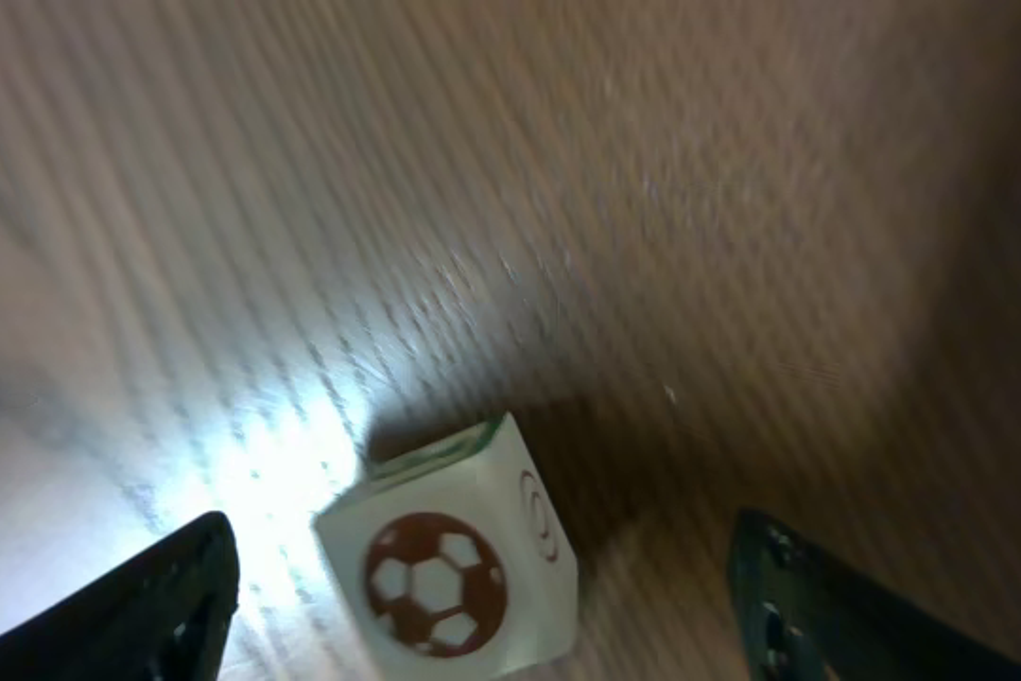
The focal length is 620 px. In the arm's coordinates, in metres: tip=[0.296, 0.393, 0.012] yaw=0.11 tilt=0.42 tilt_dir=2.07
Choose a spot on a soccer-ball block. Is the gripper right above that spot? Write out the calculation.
Soccer-ball block: pixel (445, 545)
Where the gripper would land: (469, 563)
Offset right in the picture ~ -0.001 m
Offset up in the picture ~ 0.007 m
Picture right, in the arm's axes = (cos(yaw), sin(yaw)) = (cos(0.11), sin(0.11)) = (0.994, 0.110)
Picture up, in the arm's axes = (-sin(yaw), cos(yaw)) = (-0.110, 0.994)
Move = offset right * picture right + offset up * picture up = -0.001 * (0.994, 0.110) + 0.007 * (-0.110, 0.994) = (-0.002, 0.007) m
Goal = tip + move = (0.296, 0.393) + (-0.002, 0.007) = (0.294, 0.400) m
Length of the move = sqrt((-0.002)**2 + 0.007**2) = 0.007 m
Lined up (within 0.02 m)? 0.007 < 0.02, so yes
